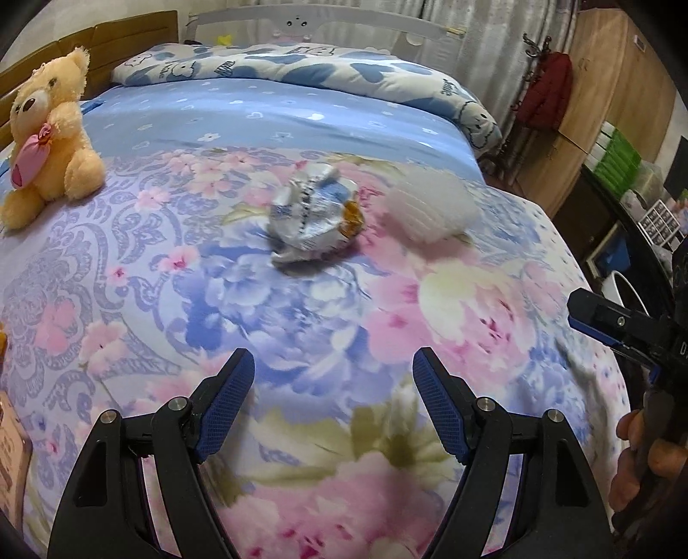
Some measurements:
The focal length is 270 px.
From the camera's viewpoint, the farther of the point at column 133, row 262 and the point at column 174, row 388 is the point at column 133, row 262.
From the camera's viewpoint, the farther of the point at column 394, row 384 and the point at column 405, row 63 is the point at column 405, row 63.
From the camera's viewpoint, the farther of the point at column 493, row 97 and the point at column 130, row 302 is the point at column 493, row 97.
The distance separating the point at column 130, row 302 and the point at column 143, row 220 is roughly 3.5 inches.
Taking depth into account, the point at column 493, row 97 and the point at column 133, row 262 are 96.8 inches apart.
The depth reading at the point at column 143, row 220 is 7.4 inches.
